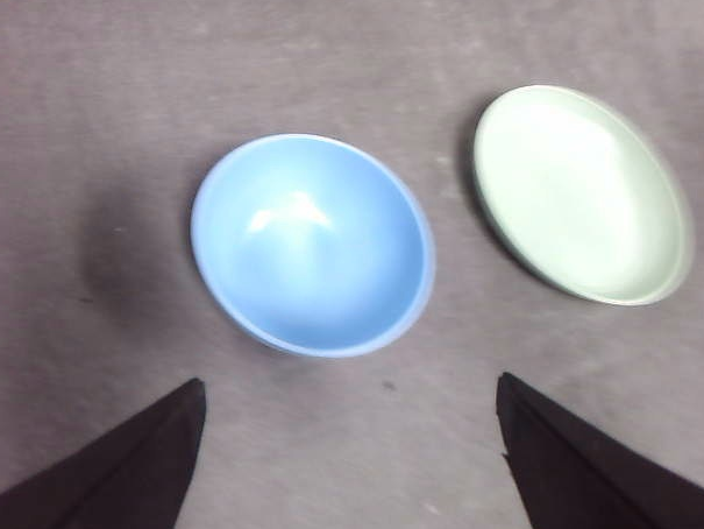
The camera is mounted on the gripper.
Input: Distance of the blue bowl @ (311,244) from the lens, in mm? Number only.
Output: 347
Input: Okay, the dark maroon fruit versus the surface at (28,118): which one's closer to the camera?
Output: not in view
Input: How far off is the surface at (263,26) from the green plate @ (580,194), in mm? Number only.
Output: 293
